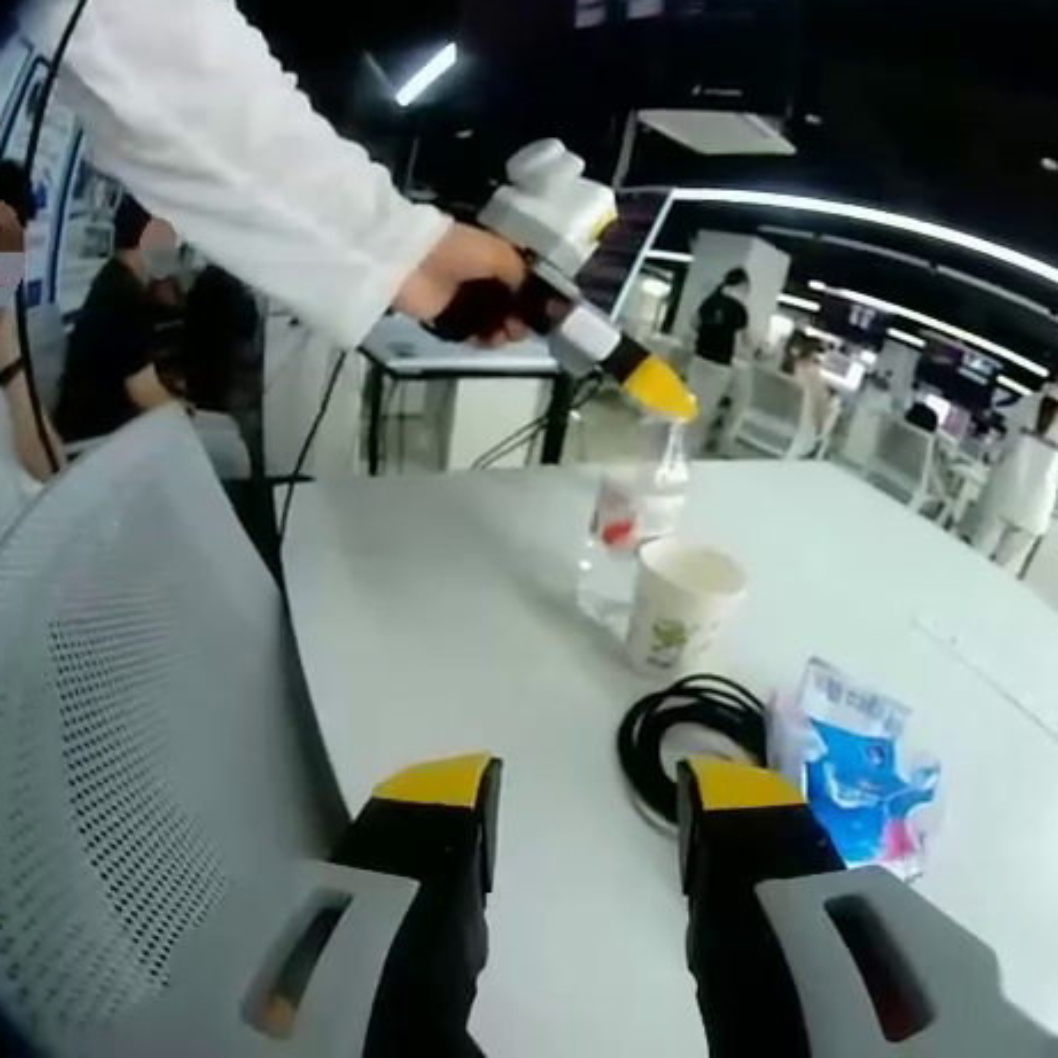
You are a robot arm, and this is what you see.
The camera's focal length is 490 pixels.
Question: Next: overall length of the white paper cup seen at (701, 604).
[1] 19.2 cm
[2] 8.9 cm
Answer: [2]

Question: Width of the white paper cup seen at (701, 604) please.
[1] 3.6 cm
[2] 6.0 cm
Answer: [2]

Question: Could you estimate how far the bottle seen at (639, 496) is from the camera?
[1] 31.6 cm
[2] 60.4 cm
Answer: [1]

